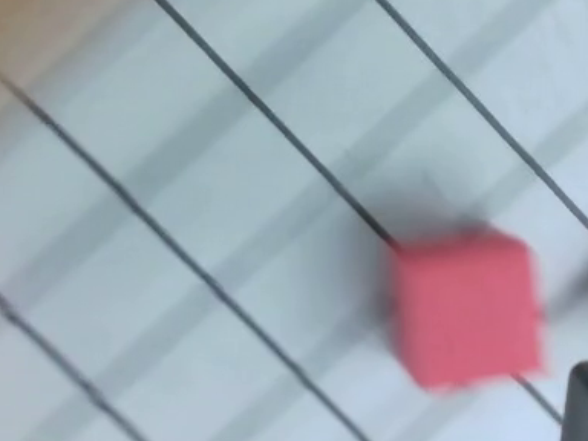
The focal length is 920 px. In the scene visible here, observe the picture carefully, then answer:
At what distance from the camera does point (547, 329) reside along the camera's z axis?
0.970 ft

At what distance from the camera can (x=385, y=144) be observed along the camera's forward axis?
11.28 inches

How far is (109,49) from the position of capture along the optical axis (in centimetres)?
27.8

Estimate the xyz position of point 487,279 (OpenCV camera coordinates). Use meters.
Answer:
(0.053, 0.016, 0.255)

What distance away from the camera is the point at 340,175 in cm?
28.6

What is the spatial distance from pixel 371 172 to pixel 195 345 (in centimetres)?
7.7

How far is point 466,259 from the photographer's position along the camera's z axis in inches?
10.05

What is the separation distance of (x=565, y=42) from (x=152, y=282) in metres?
0.148

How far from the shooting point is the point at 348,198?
287 millimetres

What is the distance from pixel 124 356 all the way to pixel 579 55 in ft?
0.553

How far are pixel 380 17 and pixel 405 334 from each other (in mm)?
98

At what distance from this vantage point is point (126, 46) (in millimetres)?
278

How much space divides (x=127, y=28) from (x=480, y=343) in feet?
0.454

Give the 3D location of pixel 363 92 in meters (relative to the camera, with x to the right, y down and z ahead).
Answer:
(0.022, -0.040, 0.285)

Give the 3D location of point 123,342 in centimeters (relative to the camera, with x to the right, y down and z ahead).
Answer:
(-5.2, 3.7, 28.5)

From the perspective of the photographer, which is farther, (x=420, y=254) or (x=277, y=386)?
(x=277, y=386)

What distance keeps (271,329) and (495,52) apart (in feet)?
0.363

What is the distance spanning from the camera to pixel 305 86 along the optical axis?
28.3 centimetres

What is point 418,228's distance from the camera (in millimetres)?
290

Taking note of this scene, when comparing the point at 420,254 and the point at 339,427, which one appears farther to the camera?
the point at 339,427

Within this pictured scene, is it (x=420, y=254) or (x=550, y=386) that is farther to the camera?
(x=550, y=386)
